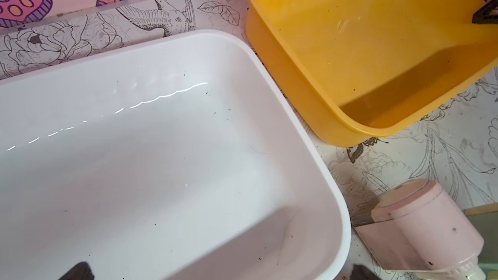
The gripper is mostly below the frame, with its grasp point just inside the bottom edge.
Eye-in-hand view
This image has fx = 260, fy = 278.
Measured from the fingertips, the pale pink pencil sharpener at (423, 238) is 20 centimeters away.
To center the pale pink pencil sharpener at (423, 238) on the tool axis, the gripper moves 16 centimeters right and 8 centimeters down.
